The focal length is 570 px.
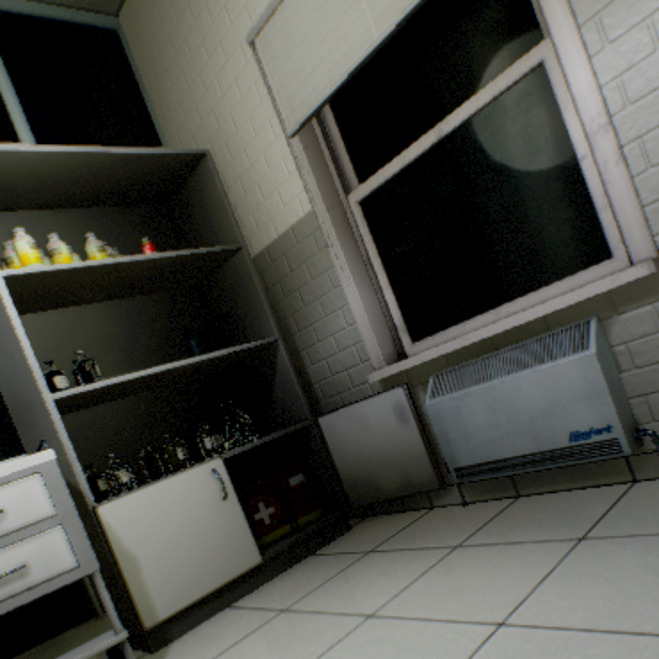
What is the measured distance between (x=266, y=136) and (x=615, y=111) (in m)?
1.73

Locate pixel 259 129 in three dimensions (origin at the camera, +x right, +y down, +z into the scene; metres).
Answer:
(-0.35, -0.99, 3.14)

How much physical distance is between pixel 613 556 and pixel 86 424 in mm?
2378

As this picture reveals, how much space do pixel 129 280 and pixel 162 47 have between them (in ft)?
4.93

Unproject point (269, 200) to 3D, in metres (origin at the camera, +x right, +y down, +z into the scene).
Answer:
(-0.31, -0.65, 3.19)

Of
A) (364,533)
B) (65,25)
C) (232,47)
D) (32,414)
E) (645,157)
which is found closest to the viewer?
(645,157)

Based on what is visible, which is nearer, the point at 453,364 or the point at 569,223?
the point at 569,223

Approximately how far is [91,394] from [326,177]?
1.50m

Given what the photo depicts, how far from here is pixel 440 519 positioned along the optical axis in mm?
2480

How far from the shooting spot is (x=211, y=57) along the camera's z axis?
130 inches

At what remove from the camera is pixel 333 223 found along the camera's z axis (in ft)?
9.44

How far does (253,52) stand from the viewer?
2.98m

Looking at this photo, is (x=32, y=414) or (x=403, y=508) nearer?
(x=32, y=414)

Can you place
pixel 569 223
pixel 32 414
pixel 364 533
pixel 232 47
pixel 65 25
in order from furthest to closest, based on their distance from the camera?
pixel 65 25
pixel 232 47
pixel 364 533
pixel 32 414
pixel 569 223

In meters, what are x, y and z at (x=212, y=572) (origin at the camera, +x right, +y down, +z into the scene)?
(-0.50, 1.05, 2.34)

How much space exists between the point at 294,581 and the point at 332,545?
15.8 inches

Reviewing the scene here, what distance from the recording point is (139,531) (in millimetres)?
2228

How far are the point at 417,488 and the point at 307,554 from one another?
64cm

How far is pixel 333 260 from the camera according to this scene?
114 inches

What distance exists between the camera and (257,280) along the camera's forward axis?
121 inches

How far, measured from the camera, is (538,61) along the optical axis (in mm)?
2175

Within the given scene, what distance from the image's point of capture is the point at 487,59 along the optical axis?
2.39 meters
